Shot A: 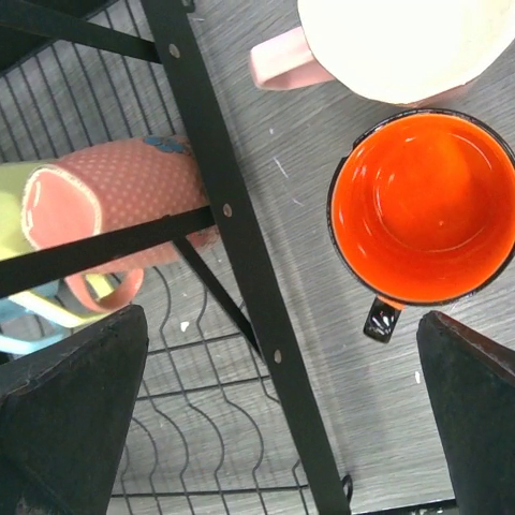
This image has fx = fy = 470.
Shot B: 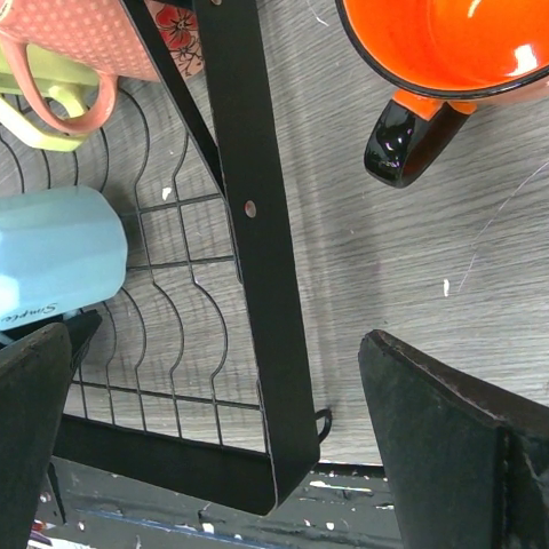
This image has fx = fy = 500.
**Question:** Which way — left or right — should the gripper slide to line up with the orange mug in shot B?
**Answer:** right

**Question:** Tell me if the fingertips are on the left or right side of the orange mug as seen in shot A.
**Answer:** left

